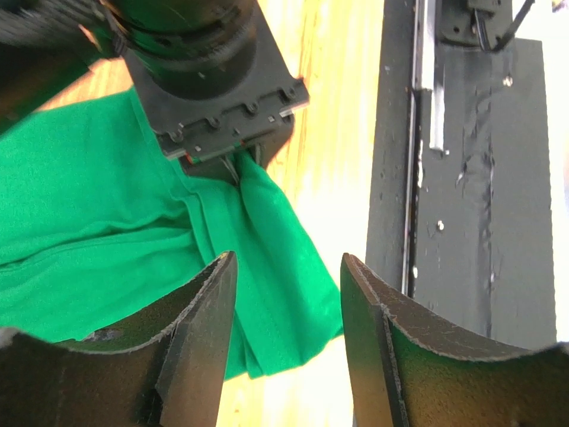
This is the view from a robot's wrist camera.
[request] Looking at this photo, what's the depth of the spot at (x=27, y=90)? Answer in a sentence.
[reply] The estimated depth of the spot at (x=27, y=90) from the camera is 14.7 centimetres.
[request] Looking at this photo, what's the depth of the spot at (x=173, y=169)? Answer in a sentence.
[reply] The estimated depth of the spot at (x=173, y=169) from the camera is 28.3 centimetres.
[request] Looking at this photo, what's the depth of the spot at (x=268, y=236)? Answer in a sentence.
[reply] The estimated depth of the spot at (x=268, y=236) from the camera is 25.7 centimetres.
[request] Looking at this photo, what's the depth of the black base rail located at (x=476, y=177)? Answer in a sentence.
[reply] The estimated depth of the black base rail located at (x=476, y=177) from the camera is 31.6 centimetres.
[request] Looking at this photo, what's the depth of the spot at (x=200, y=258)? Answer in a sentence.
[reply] The estimated depth of the spot at (x=200, y=258) from the camera is 27.4 centimetres.
